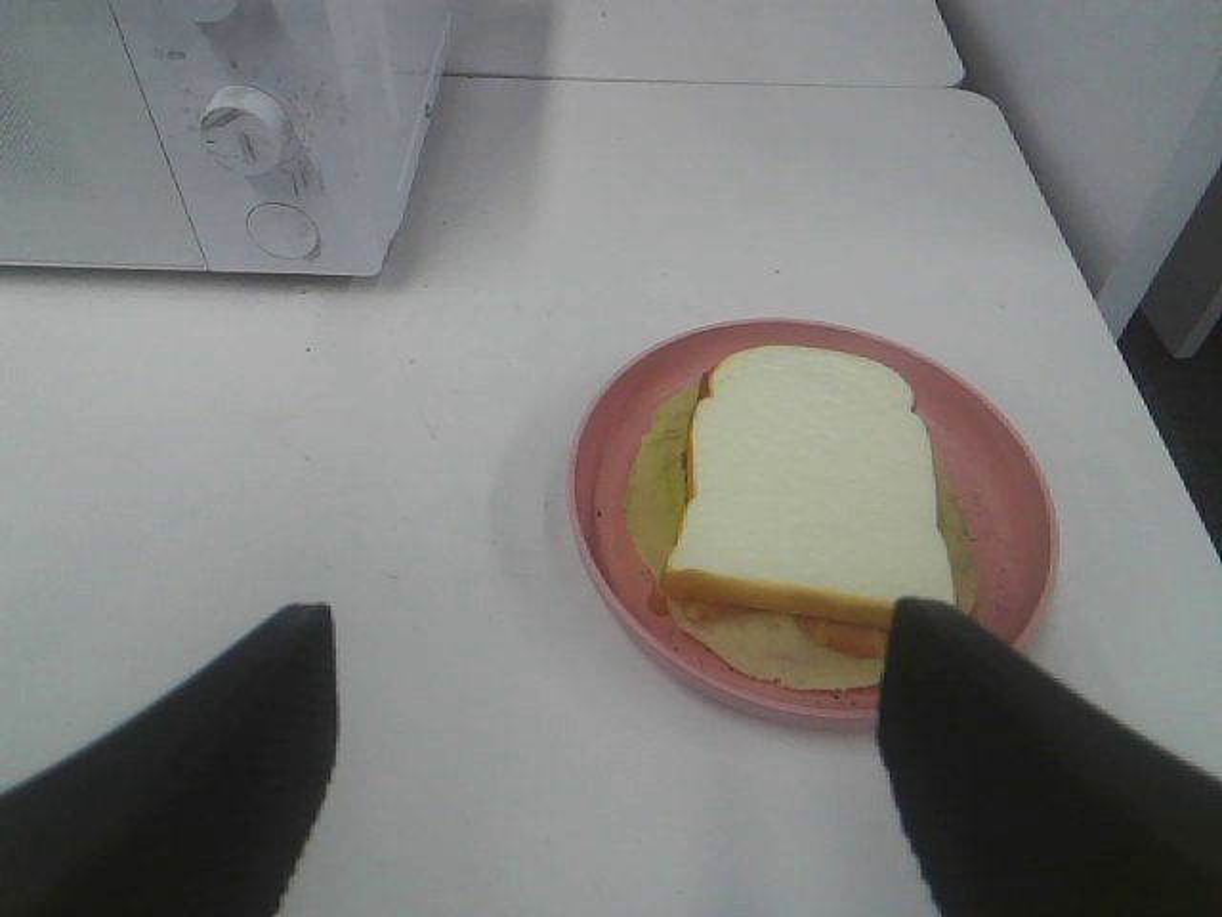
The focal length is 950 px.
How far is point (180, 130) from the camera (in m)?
0.453
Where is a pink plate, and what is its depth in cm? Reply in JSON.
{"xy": [990, 467], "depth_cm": 42.9}
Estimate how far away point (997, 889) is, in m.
0.092
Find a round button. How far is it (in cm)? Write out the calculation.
Location: (281, 230)
Edges: (249, 231), (317, 231)
Span in pixels = 317 - 249 = 68 px
Actual span ≈ 3.5 cm
Distance from the camera = focal length · actual span / span in pixels = 950 · 3.5 / 68 = 48.9 cm
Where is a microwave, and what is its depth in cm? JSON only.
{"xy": [184, 134], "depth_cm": 45.5}
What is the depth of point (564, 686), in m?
0.373
